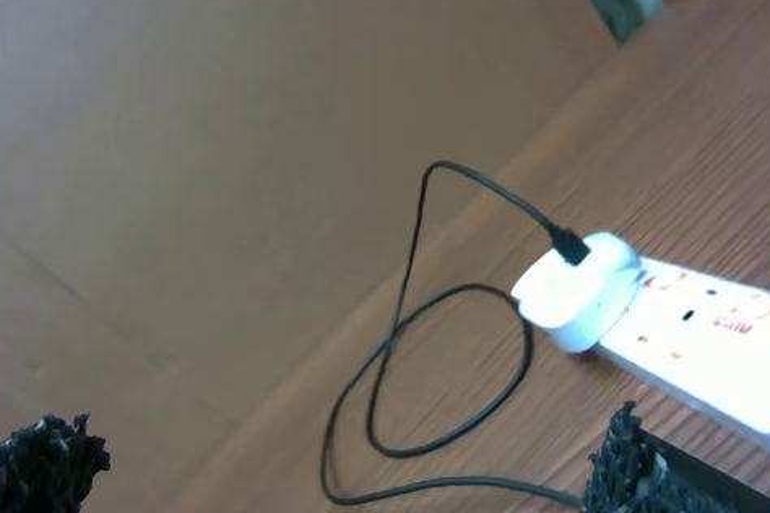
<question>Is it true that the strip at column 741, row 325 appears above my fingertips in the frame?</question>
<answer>Yes.</answer>
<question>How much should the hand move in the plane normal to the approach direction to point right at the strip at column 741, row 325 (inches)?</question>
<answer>Shift 7.2 in to the right and 2.3 in down.</answer>
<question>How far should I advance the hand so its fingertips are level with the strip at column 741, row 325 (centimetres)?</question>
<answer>Roughly 13.7 cm ahead of the tips.</answer>
